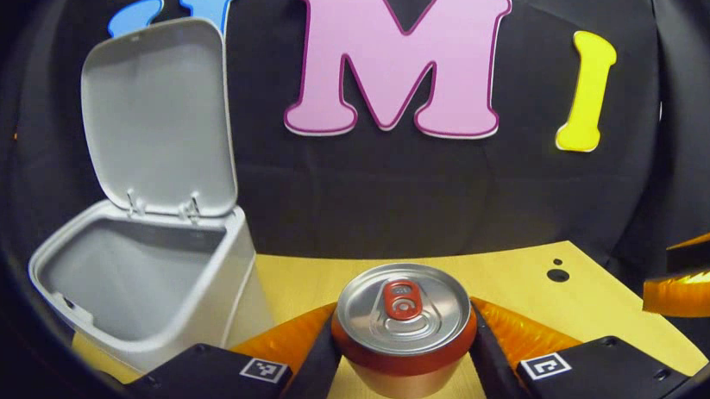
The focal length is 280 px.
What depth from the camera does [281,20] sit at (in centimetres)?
33.8

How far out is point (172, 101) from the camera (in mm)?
204

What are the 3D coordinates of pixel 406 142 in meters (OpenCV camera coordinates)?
(0.086, -0.109, 0.450)

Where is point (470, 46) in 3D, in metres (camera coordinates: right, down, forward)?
(0.178, -0.279, 0.352)

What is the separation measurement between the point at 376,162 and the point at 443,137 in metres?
0.127

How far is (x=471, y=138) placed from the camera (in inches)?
17.27

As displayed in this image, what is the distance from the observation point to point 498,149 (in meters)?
0.453

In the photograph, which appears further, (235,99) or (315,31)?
(235,99)

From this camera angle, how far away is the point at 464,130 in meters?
0.431

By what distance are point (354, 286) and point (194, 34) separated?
0.824 feet

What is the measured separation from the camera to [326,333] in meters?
0.115

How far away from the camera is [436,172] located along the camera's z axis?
482 mm

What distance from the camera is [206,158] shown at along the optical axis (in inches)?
9.37

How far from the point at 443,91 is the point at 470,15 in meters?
0.163

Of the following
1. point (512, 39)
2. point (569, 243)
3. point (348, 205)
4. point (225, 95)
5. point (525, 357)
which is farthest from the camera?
point (569, 243)

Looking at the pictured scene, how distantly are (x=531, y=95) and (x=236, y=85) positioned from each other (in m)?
0.522

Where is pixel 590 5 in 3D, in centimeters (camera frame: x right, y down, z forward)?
(48.0, -46.2, 27.2)

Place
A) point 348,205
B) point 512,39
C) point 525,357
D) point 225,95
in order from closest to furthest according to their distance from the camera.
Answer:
point 525,357 < point 225,95 < point 512,39 < point 348,205

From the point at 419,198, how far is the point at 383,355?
1.444 feet

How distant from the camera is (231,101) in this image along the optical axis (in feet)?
1.342

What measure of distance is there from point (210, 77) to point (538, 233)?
73.2 centimetres

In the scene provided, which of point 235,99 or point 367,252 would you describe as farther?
point 367,252

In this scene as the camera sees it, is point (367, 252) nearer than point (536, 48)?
No
